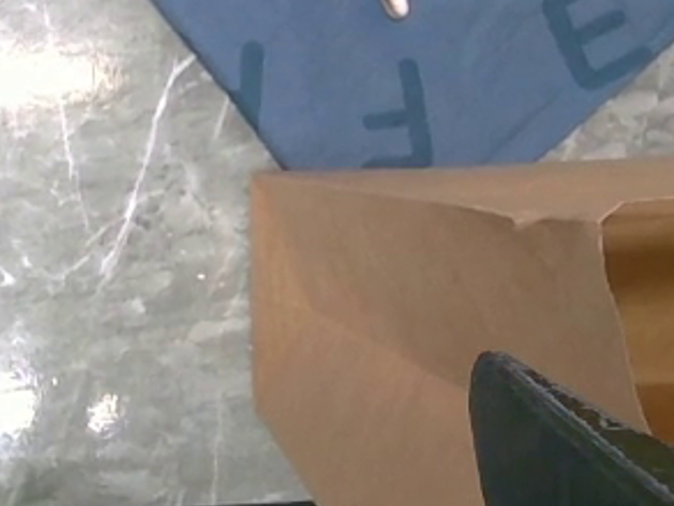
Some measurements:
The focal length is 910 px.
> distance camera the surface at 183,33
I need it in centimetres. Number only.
43.4
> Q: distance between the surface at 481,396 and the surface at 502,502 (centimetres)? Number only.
1.9
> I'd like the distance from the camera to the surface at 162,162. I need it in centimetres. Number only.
44.0
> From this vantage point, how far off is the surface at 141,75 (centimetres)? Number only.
43.5
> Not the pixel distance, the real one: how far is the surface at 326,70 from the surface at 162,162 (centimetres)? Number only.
9.3
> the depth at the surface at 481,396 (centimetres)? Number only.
14.6
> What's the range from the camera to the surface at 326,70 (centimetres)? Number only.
45.1
